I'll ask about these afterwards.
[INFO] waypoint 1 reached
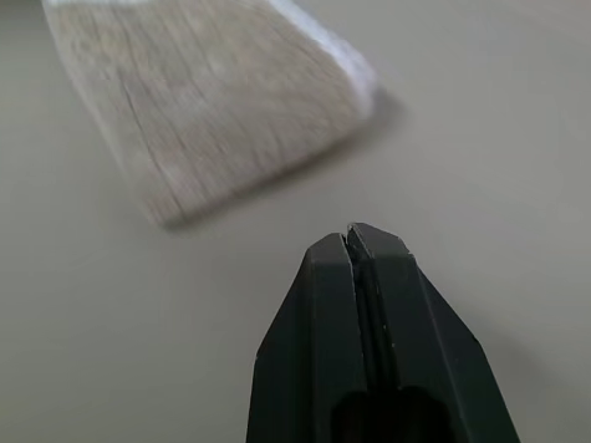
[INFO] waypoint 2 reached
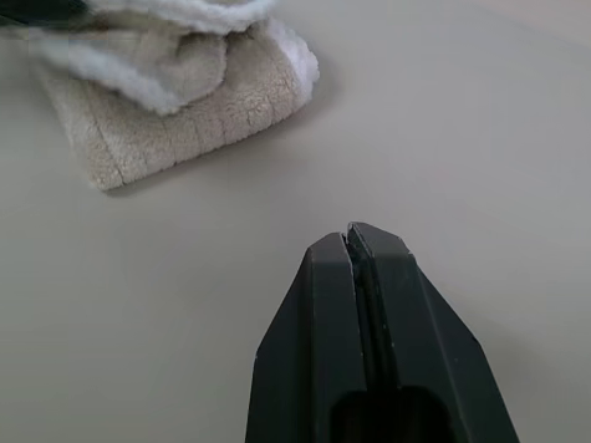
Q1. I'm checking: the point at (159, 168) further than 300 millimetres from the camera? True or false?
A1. false

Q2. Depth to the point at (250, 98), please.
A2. 204 millimetres

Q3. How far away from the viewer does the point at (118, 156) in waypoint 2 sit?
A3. 190 millimetres

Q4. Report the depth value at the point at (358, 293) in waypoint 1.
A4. 73 millimetres

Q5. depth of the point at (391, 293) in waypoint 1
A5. 68 millimetres

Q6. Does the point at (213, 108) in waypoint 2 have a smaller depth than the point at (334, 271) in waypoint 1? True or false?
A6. false

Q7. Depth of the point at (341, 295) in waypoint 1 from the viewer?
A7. 69 millimetres

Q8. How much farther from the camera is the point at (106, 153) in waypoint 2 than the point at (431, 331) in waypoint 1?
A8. 127 millimetres

